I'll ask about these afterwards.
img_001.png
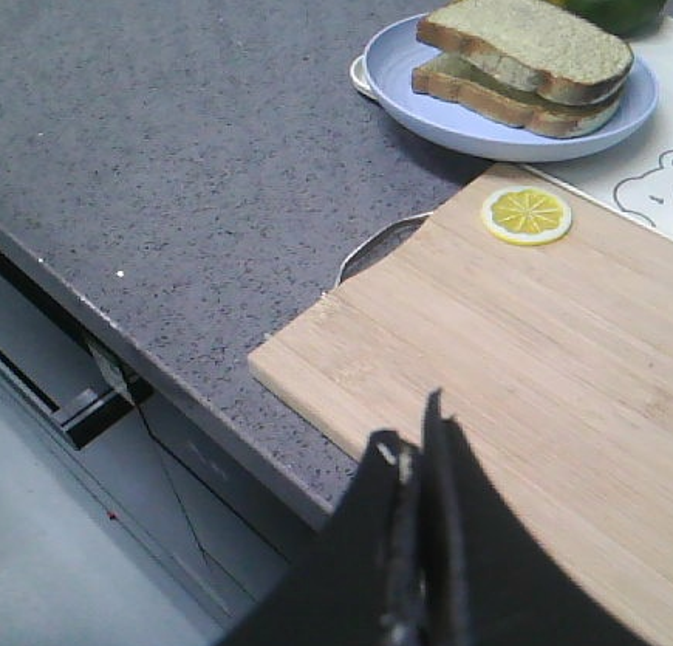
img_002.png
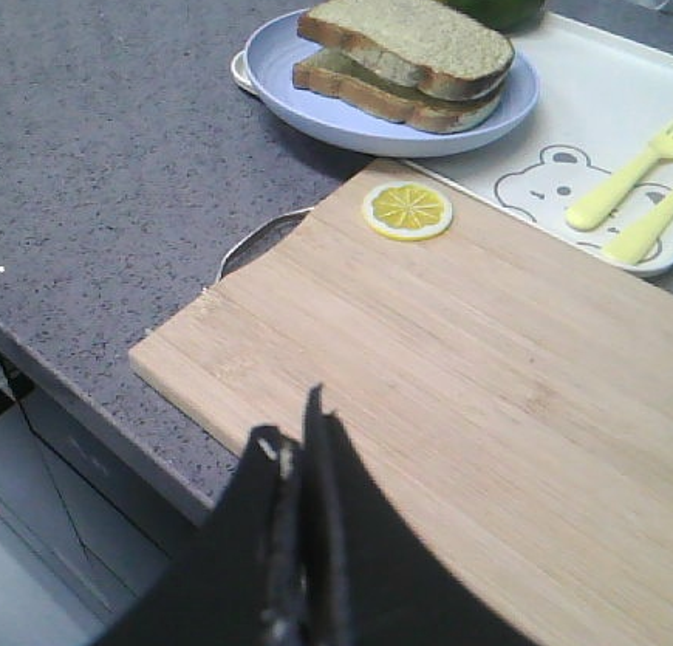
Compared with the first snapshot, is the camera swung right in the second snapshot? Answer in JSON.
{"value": "yes"}
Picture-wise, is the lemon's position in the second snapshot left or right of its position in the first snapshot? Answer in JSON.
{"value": "left"}
